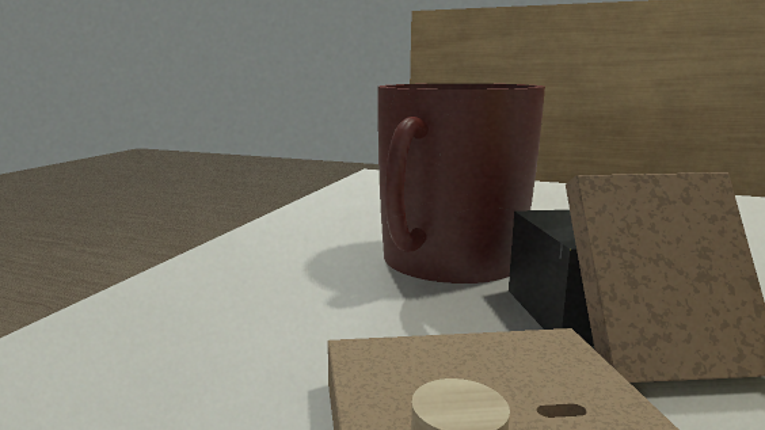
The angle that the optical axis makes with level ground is 15 deg.
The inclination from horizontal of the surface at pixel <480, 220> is 87 deg.
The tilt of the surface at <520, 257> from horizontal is 90 deg.
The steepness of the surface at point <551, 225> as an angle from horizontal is 1 deg.
